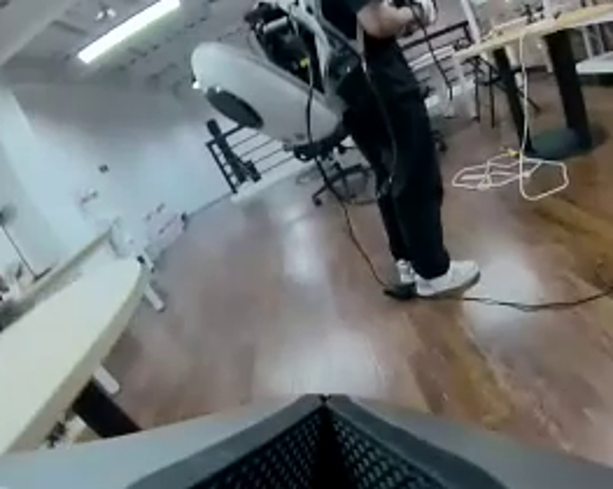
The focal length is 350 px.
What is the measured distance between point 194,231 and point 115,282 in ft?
13.035

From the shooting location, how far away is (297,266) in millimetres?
2114

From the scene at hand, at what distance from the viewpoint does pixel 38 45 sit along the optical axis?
118.02 inches

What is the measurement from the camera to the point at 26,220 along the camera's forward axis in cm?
245.2

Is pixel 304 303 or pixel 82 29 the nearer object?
pixel 304 303

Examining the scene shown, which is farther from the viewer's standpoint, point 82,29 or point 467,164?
point 82,29

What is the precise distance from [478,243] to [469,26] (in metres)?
3.750

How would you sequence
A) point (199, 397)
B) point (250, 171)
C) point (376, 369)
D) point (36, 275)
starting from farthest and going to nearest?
point (250, 171) > point (36, 275) > point (199, 397) > point (376, 369)

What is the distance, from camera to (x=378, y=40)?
0.881 m

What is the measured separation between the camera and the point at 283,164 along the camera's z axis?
469.5 cm

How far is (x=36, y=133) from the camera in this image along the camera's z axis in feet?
9.791

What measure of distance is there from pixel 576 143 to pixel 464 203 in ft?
2.516

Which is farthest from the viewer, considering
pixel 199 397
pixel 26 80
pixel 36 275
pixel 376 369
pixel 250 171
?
pixel 250 171

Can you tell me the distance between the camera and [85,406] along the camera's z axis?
538mm

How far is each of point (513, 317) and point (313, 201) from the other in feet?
6.967

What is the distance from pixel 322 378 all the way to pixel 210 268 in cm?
187.9

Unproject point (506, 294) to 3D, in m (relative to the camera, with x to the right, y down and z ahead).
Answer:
(0.693, 0.179, 1.101)

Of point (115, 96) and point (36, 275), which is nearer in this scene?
point (36, 275)

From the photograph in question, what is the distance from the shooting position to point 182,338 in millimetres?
2034

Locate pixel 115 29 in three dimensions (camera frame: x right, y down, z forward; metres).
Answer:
(-1.790, -1.951, 2.731)

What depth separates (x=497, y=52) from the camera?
1634 mm

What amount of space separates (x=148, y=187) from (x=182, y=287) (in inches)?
100.65

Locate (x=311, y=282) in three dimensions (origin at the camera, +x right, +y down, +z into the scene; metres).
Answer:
(0.024, 0.206, 1.866)
